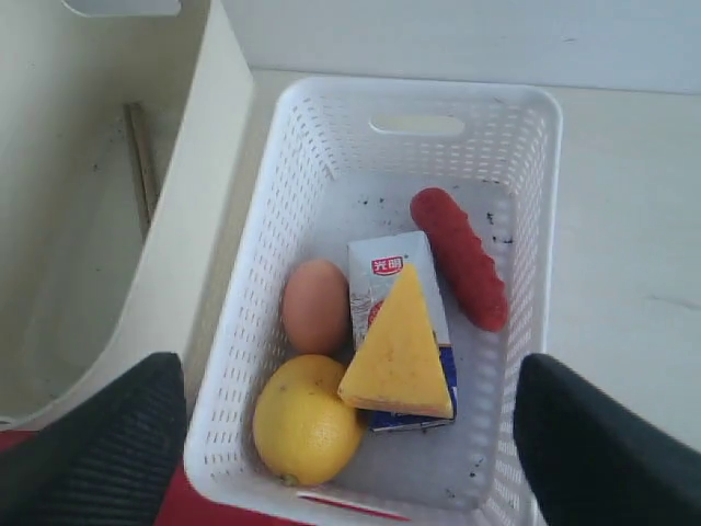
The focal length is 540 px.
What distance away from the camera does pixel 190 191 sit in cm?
24.6

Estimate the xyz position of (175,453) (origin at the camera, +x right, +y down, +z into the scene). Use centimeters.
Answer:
(-3.6, 4.4, 11.4)

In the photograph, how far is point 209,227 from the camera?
0.275m

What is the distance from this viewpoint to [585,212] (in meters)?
0.339

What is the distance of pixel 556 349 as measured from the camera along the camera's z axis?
315mm

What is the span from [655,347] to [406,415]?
0.494 feet

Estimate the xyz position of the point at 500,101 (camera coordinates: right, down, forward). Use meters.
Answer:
(0.079, -0.073, 0.281)

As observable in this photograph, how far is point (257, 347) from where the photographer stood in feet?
0.962

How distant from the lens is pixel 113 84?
40.2cm

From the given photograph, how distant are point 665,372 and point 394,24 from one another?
0.853 feet

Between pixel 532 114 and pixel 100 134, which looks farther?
pixel 100 134

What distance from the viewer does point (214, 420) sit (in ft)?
0.825

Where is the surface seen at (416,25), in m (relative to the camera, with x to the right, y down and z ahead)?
(0.043, -0.137, 0.345)

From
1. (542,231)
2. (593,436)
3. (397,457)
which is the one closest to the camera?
(593,436)

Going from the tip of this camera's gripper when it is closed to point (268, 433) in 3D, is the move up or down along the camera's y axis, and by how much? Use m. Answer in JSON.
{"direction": "down", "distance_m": 0.061}

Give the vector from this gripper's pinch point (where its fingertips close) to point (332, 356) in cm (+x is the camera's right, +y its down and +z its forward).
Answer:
(-1.1, 3.1, 18.5)

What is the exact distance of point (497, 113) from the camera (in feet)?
0.949

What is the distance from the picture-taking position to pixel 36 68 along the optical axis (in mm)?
356

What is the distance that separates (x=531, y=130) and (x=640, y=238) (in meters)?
0.106

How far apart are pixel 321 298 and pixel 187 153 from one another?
0.109 metres

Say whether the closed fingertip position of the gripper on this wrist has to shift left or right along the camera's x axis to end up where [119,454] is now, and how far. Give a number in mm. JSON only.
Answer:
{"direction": "left", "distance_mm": 39}

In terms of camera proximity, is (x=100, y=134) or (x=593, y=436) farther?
(x=100, y=134)

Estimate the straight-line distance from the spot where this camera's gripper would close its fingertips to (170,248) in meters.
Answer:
0.143

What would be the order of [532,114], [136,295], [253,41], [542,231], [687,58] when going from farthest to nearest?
[253,41]
[687,58]
[532,114]
[542,231]
[136,295]

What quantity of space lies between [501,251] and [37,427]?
0.253 meters

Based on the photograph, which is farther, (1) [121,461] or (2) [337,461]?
(2) [337,461]

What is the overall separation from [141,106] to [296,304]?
22.4 centimetres
